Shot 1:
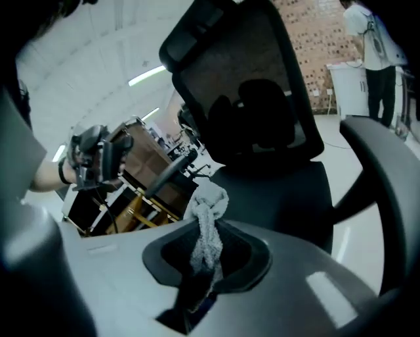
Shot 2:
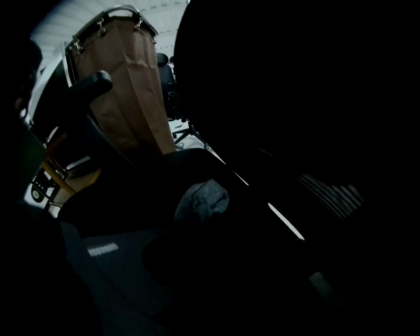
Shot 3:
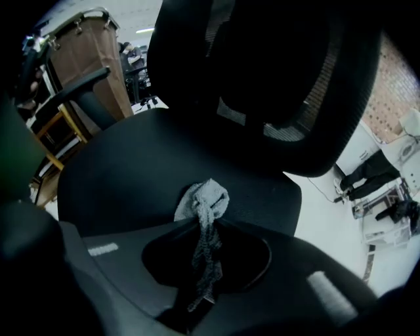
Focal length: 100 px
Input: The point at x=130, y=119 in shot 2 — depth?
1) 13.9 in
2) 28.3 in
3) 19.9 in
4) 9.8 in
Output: 1
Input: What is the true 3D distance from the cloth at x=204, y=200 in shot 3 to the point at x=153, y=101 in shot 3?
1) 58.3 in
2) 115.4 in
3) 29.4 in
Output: 1
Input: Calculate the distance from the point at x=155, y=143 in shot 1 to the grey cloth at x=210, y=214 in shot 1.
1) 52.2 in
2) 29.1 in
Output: 2
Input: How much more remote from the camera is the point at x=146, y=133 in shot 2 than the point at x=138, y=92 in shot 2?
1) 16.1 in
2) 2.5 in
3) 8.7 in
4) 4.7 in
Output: 4
